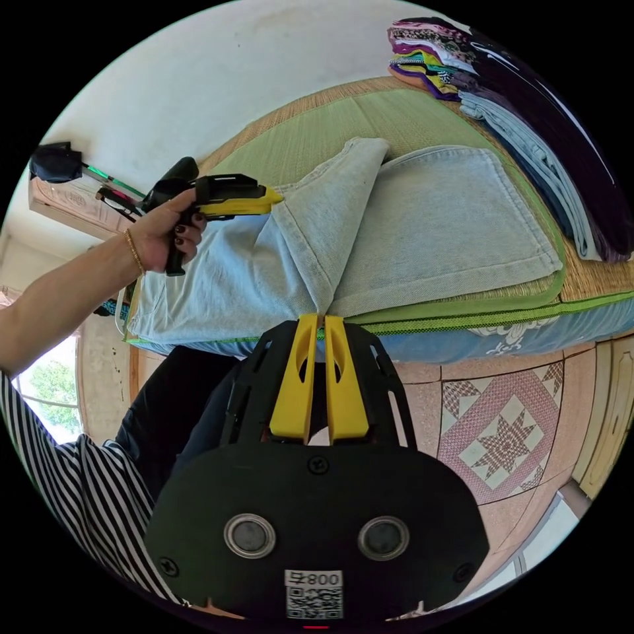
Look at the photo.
Seen from the camera, the surface at 217,246 lies at a depth of 12 inches.
In this photo, of the surface at 295,244 and the surface at 423,461, the more distant one is the surface at 295,244.
From the viewpoint of this photo, the surface at 261,279 is 8 inches away.
Comparing the surface at 474,309 with the surface at 294,208, the object at greater depth is the surface at 294,208.
Judging by eye, the surface at 246,203 is 7 inches from the camera.
